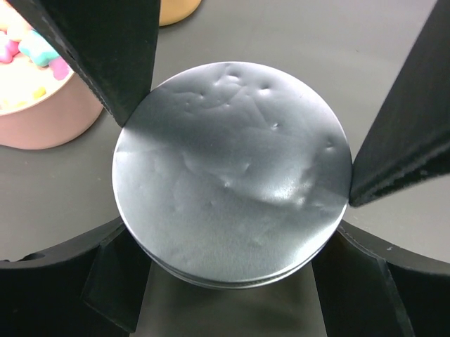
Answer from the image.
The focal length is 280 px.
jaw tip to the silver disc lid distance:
6.2 cm.
